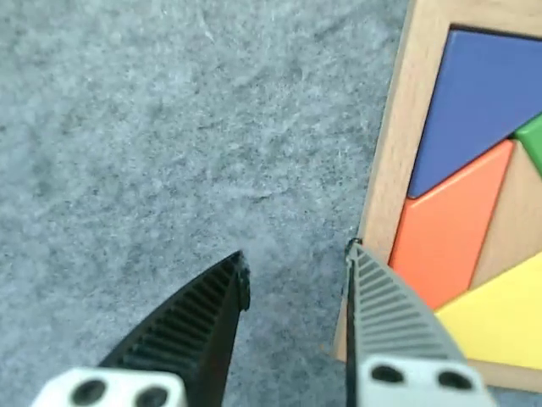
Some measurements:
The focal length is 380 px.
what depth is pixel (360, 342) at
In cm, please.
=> 8.5 cm
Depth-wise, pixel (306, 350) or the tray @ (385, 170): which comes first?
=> the tray @ (385, 170)
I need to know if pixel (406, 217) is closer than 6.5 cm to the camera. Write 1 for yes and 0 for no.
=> 0
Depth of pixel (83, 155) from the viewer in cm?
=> 12.6 cm
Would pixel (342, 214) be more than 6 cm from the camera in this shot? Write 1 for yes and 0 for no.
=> 1
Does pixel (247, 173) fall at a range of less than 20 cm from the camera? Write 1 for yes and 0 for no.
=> 1
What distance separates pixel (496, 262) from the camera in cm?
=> 12.2 cm
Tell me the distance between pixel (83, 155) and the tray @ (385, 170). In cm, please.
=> 9.7 cm
